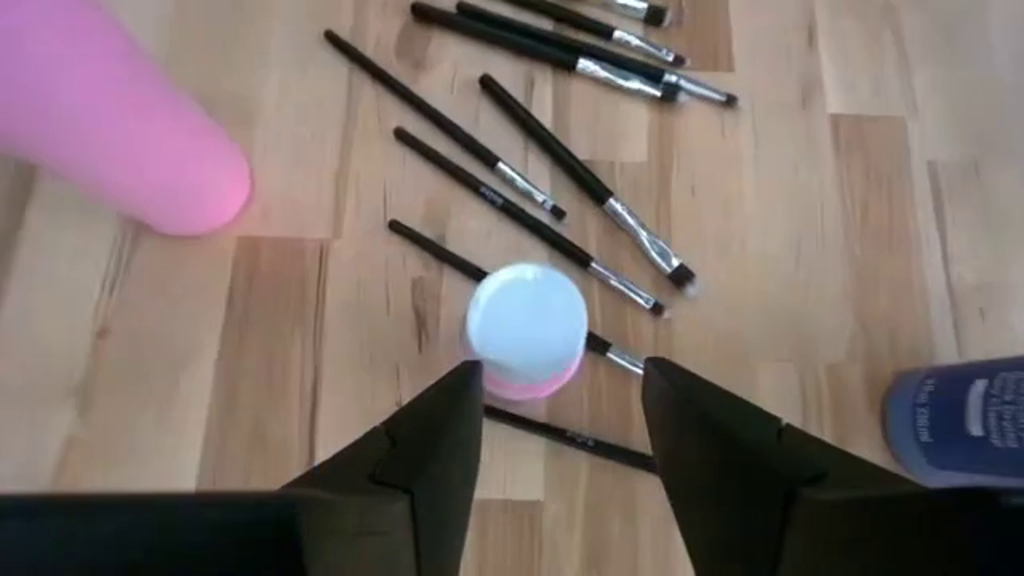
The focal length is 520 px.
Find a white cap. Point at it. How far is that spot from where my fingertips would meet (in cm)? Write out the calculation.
Where the fingertips would meet: at (573, 376), depth ≈ 10.9 cm
White cap: at (525, 330), depth ≈ 13.8 cm
Ahead = object depth - fingertip depth = 13.8 - 10.9 = 2.9 cm
Right of the fingertips ≈ -1.0 cm
Down from the fingertips ≈ -0.7 cm
Distance = sqrt(ahead^2 + right^2 + down^2) = sqrt(2.9^2 + (-1.0)^2 + (-0.7)^2) = 3.1 cm
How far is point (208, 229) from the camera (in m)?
0.214
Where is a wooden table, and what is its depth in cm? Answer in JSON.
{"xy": [160, 399], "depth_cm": 20.5}
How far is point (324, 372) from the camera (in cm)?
21.0
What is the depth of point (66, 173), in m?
0.158
